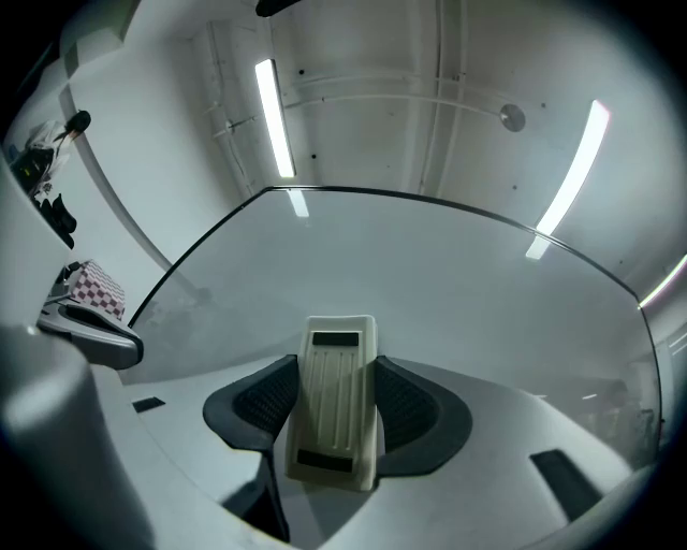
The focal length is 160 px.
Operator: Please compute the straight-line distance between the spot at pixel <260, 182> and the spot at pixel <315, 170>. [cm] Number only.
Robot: 98
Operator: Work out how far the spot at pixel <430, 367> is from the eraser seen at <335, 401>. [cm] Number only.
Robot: 7
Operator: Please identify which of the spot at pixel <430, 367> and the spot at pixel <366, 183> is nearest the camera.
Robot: spot at pixel <430, 367>
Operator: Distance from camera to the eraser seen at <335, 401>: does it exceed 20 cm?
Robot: nope
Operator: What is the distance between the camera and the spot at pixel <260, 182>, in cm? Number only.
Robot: 221
